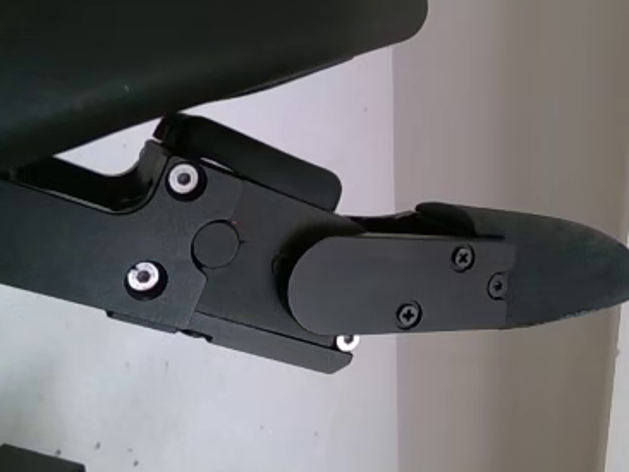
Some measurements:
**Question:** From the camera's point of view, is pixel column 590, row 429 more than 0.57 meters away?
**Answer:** No

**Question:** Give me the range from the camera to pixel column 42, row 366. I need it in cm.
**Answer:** Approximately 16.3 centimeters.

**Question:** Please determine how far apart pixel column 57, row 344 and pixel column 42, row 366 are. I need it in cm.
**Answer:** They're about 0.6 centimeters apart.

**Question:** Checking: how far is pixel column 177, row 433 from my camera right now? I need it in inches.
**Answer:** Looks like 8.2 inches.

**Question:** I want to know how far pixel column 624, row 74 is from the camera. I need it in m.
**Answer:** About 0.264 meters.

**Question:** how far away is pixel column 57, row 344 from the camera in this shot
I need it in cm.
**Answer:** It's roughly 16.6 centimeters from the lens.

